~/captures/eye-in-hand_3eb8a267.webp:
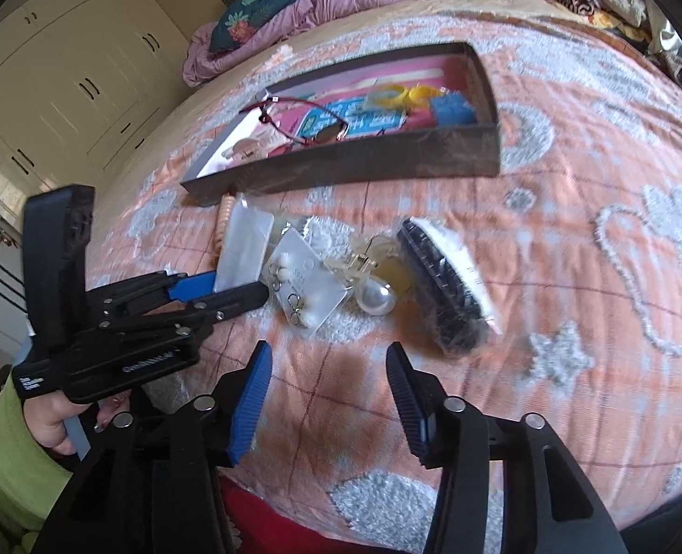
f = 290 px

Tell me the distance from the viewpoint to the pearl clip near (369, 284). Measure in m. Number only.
0.146
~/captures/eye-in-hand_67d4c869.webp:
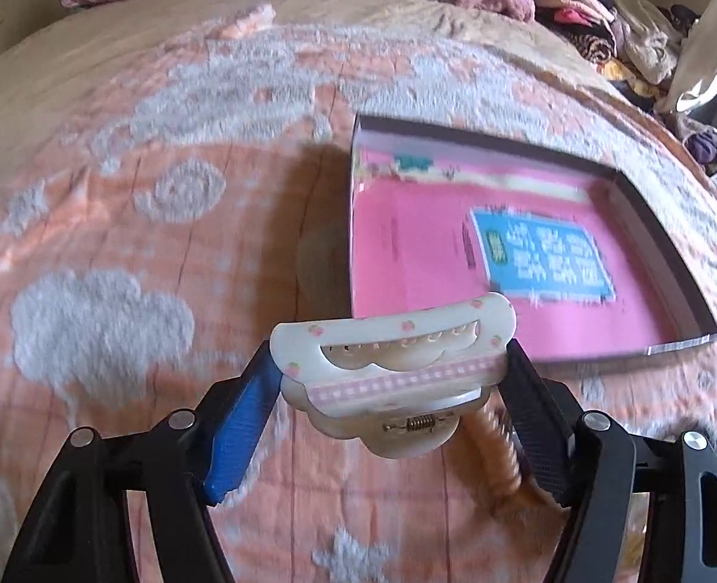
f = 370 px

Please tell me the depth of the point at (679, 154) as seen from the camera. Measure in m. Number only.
0.493
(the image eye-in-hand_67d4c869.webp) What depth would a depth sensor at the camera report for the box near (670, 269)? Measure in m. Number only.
0.256
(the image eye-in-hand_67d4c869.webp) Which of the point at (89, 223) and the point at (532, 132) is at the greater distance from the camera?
point at (532, 132)
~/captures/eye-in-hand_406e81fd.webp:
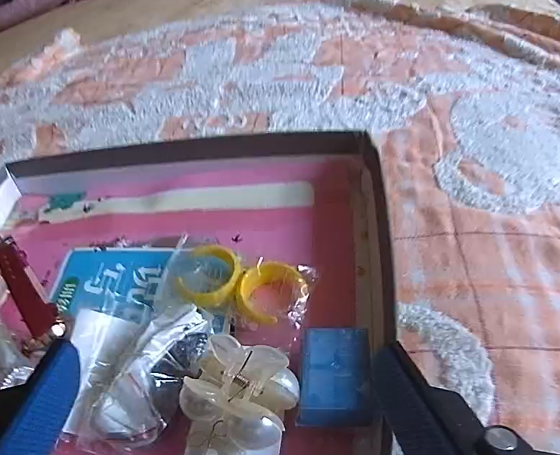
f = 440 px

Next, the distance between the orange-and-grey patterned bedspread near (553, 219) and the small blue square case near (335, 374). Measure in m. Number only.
0.187
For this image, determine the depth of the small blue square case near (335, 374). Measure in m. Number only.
0.172
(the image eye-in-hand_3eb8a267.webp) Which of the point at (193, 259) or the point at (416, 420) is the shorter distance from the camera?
point at (416, 420)
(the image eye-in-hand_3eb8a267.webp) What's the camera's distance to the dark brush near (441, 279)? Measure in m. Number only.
0.122
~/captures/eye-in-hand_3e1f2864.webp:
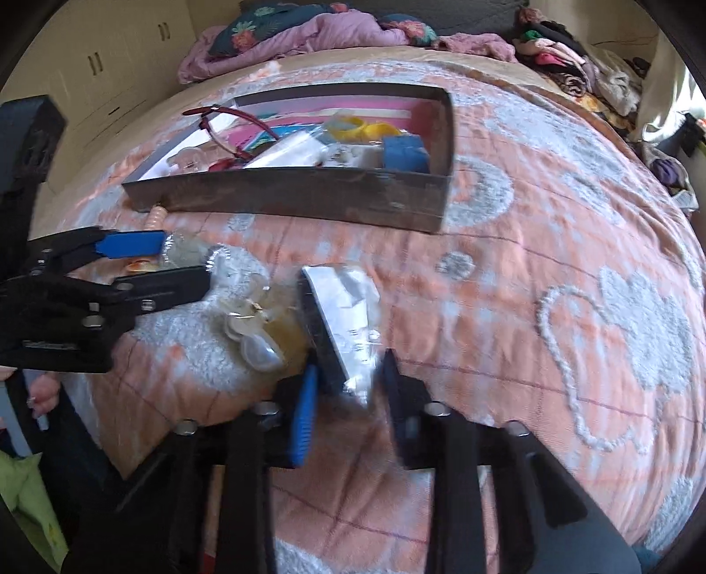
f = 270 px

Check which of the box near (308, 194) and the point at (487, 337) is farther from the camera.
box near (308, 194)
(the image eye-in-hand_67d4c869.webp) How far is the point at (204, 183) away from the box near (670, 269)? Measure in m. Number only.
0.419
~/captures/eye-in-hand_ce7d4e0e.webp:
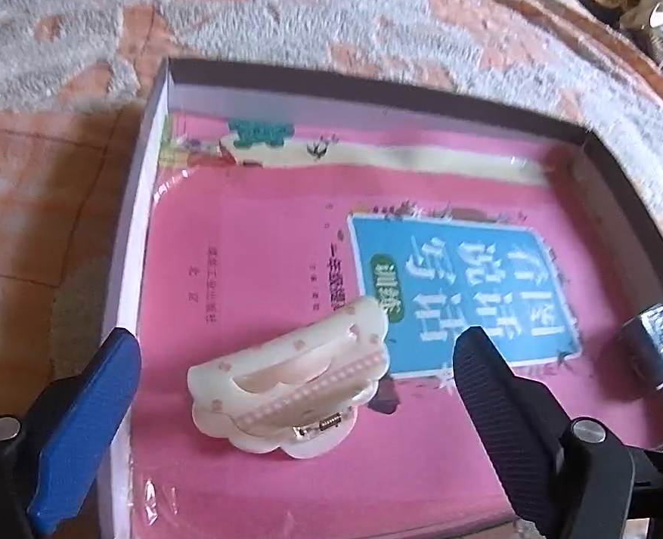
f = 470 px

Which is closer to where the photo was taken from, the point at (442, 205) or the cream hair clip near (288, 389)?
cream hair clip near (288, 389)
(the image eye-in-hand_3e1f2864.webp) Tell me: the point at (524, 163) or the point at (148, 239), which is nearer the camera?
point at (148, 239)
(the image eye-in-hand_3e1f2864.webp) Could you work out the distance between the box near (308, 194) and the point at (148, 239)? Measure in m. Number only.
0.124
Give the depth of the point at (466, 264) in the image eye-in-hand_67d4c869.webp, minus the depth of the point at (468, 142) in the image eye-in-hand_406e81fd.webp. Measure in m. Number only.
-0.076
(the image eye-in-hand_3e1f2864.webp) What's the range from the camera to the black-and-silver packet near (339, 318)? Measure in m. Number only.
0.109
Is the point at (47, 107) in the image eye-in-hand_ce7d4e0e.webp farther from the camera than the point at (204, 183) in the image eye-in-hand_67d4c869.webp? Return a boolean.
False
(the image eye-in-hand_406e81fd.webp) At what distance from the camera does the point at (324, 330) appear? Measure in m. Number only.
0.188
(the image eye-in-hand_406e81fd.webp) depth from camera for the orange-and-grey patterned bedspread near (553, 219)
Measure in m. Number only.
0.250
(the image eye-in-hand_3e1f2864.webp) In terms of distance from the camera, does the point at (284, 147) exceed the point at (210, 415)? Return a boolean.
True
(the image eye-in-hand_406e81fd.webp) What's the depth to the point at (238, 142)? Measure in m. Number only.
0.302
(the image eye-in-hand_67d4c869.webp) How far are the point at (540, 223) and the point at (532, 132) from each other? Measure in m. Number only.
0.202
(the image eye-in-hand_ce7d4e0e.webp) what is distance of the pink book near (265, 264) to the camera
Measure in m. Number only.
0.201
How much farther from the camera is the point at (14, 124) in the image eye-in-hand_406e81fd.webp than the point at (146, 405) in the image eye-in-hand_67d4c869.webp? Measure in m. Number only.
0.307
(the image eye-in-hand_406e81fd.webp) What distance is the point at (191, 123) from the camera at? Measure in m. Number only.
0.398
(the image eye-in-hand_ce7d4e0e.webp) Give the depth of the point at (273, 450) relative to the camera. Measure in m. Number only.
0.158
